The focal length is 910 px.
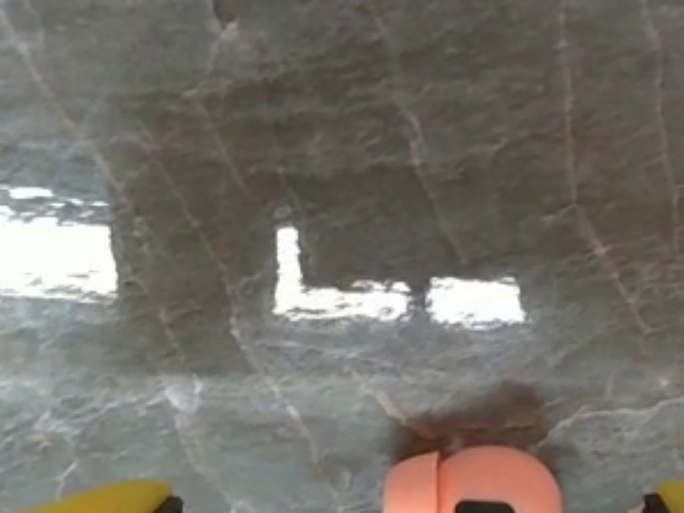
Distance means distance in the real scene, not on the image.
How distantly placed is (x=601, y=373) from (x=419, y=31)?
0.048m

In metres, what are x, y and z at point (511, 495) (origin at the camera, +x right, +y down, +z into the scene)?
(0.020, 0.028, 0.108)

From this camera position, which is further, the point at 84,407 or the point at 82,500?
the point at 84,407

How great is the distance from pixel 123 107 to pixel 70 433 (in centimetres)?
4.4

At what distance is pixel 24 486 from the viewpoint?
4.81 inches

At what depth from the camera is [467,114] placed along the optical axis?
96mm

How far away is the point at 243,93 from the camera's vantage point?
0.316 feet

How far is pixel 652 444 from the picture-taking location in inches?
4.49

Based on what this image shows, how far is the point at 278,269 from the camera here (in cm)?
10.6

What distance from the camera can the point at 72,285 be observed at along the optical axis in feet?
0.355

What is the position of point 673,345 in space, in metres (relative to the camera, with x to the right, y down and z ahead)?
(0.040, 0.011, 0.107)

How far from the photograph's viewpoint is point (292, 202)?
10.2 centimetres

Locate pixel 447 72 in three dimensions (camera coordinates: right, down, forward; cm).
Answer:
(1.1, -1.9, 9.4)

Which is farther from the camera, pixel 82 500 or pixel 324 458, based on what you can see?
pixel 324 458

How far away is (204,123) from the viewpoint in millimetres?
98

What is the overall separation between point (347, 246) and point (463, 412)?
0.088 feet

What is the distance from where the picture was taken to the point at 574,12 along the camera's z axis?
90mm

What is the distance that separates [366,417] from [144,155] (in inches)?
1.66

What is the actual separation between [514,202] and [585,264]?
0.038 ft

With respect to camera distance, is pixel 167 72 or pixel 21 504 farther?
pixel 21 504

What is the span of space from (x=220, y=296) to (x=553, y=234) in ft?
0.129
